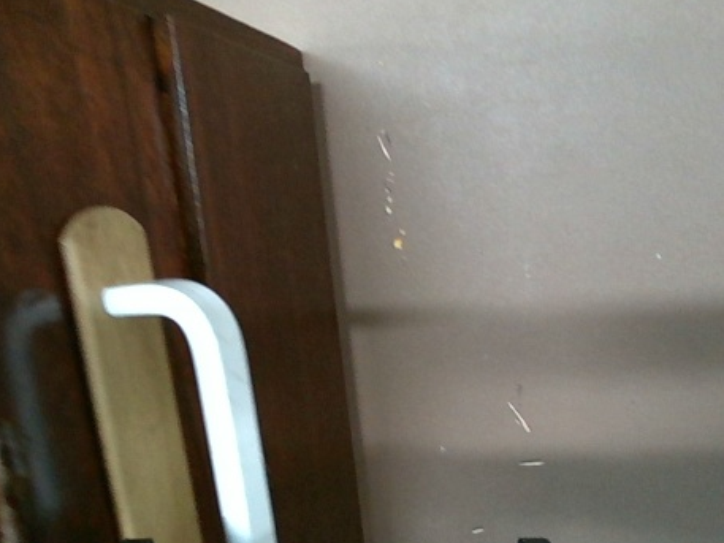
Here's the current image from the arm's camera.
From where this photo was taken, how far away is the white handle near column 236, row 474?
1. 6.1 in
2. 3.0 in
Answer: 1. 6.1 in
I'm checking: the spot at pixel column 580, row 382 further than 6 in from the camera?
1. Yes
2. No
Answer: 1. Yes
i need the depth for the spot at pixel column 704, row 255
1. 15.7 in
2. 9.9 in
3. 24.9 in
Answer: 2. 9.9 in
